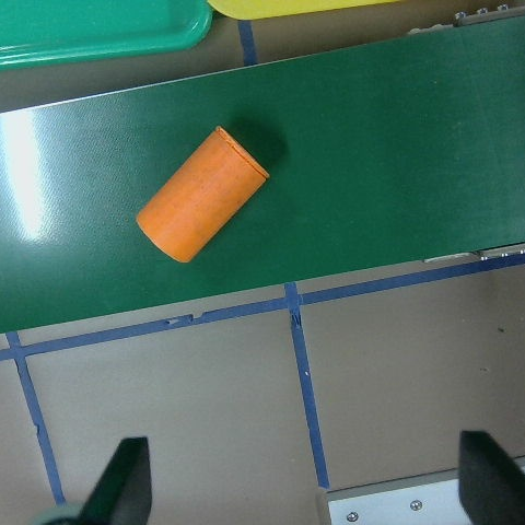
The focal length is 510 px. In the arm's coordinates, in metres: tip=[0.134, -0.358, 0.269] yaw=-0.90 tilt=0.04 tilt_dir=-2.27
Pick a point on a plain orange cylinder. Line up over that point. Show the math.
Plain orange cylinder: pixel (221, 175)
Going straight down, the gripper lands at: (276, 283)
Error right in the picture ≈ -0.035 m
Error up in the picture ≈ 0.089 m
Picture right, in the arm's axes = (cos(yaw), sin(yaw)) = (cos(-0.90), sin(-0.90)) = (0.622, -0.783)
Picture up, in the arm's axes = (-sin(yaw), cos(yaw)) = (0.783, 0.622)
Move = error right × picture right + error up × picture up = -0.035 × (0.622, -0.783) + 0.089 × (0.783, 0.622) = (0.048, 0.083) m
Target = tip + move = (0.134, -0.358) + (0.048, 0.083) = (0.182, -0.275) m
Length of the move = √(0.048² + 0.083²) = 0.096 m
Lined up before moving (within 0.02 m)? 0.096 ≥ 0.02, so no
